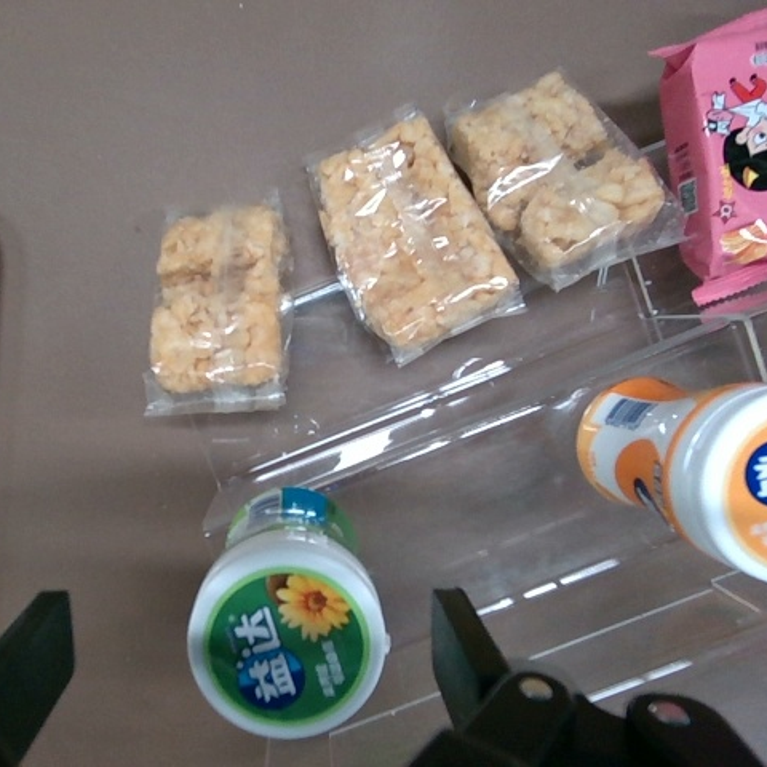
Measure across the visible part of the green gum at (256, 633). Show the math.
True size: about 5.5 cm
Edges: (190, 669), (368, 574)
Size in the image = sqrt((368 - 190)^2 + (669 - 574)^2) = 202 px
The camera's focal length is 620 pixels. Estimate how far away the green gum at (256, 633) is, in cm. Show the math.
Distance = focal length * true size / size in the image = 620 * 5.5 / 202 = 16.9 cm
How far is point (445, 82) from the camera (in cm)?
32.5
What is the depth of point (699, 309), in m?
0.290
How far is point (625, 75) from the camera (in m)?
0.323
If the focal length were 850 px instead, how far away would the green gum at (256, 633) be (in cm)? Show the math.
Distance = focal length * true size / size in the image = 850 * 5.5 / 202 = 23.1 cm
